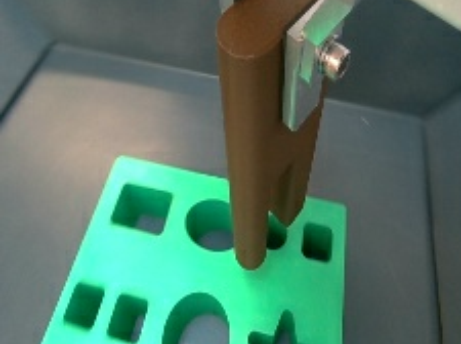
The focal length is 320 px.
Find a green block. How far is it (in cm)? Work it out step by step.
Position in the image: (140, 259)
Opposite edges: (66, 285), (343, 294)
Span in the image = √((343 - 66)² + (294 - 285)²) = 277 px
True span ≈ 23.3 cm
Depth = focal length × true span / span in the image = 320 × 23.3 / 277 = 26.9 cm
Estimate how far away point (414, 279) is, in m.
0.319
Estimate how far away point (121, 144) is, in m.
0.398
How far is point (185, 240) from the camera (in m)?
0.286
